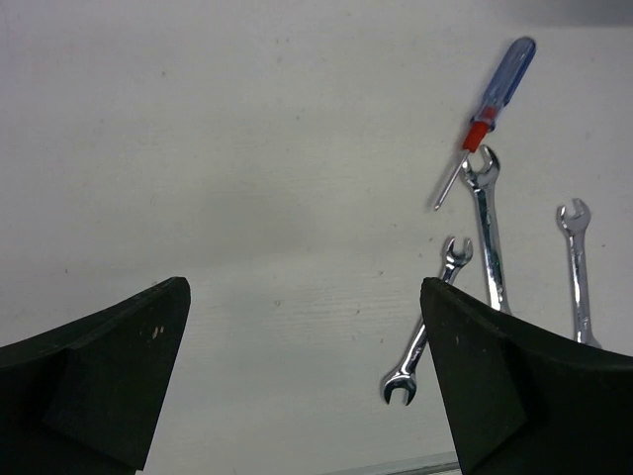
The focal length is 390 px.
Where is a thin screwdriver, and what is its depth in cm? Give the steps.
Position in the image: (519, 54)
Edges: (435, 210), (528, 37)
Apparent span = sqrt((528 - 435)^2 + (210 - 37)^2) = 196 px
Real span ≈ 15.7 cm
Depth = focal length * real span / apparent span = 390 * 15.7 / 196 = 31.2 cm
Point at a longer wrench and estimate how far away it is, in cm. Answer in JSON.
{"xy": [482, 180], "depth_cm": 31.8}
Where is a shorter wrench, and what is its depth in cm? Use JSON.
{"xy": [403, 376], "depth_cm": 31.6}
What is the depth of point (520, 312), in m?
0.332
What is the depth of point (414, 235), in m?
0.314
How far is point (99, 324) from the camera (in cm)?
9.5
